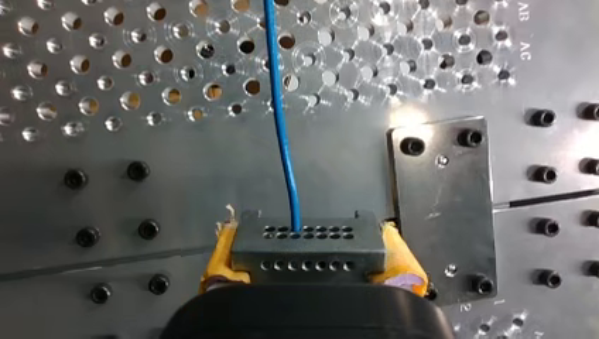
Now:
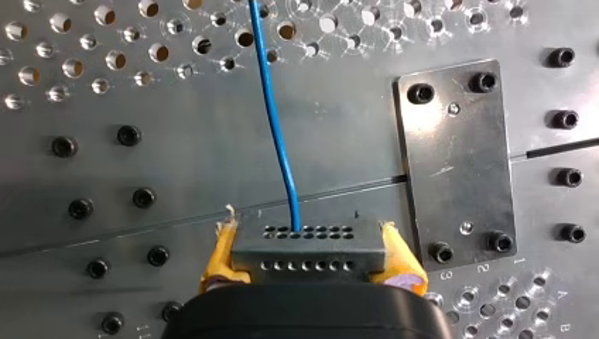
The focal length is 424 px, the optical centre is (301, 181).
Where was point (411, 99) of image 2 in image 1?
[404, 150]
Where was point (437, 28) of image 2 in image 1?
[430, 86]
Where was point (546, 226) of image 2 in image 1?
[525, 271]
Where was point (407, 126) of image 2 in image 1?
[399, 174]
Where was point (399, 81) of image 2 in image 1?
[392, 133]
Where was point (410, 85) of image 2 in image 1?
[403, 138]
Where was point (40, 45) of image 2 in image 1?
[59, 84]
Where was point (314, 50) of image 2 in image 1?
[315, 100]
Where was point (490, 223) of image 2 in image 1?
[473, 267]
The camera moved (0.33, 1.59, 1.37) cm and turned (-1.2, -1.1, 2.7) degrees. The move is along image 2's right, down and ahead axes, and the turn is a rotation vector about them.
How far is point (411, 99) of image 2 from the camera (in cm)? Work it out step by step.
Same point in image 1: (404, 150)
Lens distortion: small
Without the rotation = (404, 150) rotated by (1.2, 1.1, -2.7) degrees = (411, 136)
Disparity in y = 136 − 99 = 37 px
Pixels from centre = 136 − 181 = -45 px
Depth = (focal length × move down − pixels from centre × move ahead) / disparity = (424 × 1.59 − (-45) × 1.37) / 37 = (674.16 − (-61.65)) / 37 = 735.81 / 37 = 19.9 cm
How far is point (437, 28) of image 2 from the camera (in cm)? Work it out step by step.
Same point in image 1: (430, 86)
Lens distortion: small
Without the rotation = (430, 86) rotated by (1.2, 1.1, -2.7) degrees = (435, 70)
Disparity in y = 70 − 28 = 42 px
Pixels from centre = 70 − 181 = -111 px
Depth = (focal length × move down − pixels from centre × move ahead) / disparity = (424 × 1.59 − (-111) × 1.37) / 42 = (674.16 − (-152.07)) / 42 = 826.23 / 42 = 19.7 cm
